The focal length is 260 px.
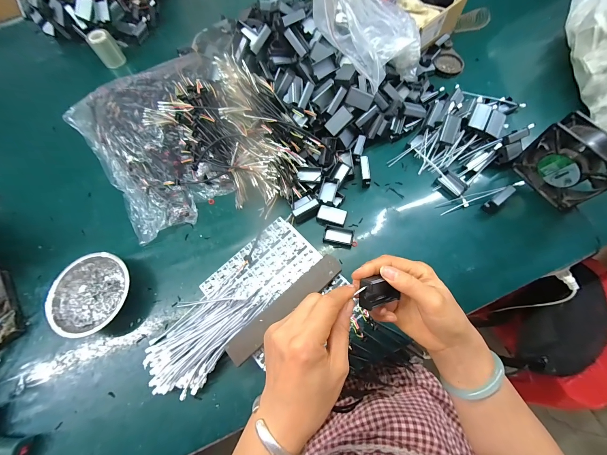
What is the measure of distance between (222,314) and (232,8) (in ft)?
3.498

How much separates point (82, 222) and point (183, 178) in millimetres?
211

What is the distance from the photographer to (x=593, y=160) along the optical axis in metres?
0.379

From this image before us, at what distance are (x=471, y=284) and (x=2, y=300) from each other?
795mm

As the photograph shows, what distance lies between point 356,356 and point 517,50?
111.9cm

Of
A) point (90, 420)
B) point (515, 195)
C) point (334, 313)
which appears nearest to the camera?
point (334, 313)

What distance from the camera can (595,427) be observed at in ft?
3.032

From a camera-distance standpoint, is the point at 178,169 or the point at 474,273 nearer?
the point at 474,273

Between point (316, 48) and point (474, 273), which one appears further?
point (316, 48)

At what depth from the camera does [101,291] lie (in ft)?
1.450

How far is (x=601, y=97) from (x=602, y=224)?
250mm

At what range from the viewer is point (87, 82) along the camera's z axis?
724mm

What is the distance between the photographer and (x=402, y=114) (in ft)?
1.670

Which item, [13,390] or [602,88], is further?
[602,88]

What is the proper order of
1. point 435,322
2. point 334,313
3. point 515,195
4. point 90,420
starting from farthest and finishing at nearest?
1. point 515,195
2. point 90,420
3. point 435,322
4. point 334,313

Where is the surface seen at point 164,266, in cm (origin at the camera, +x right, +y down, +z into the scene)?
(-25.2, 7.1, 46.3)

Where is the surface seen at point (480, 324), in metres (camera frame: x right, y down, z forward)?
(0.484, 0.264, 0.698)

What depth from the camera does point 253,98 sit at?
450mm

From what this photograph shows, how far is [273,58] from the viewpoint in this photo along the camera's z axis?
467mm

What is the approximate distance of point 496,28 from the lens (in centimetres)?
88.1

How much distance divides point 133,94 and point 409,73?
55.6 cm

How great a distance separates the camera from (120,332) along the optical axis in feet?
1.390

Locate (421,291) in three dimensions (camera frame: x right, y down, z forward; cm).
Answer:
(11.5, 6.3, 25.0)
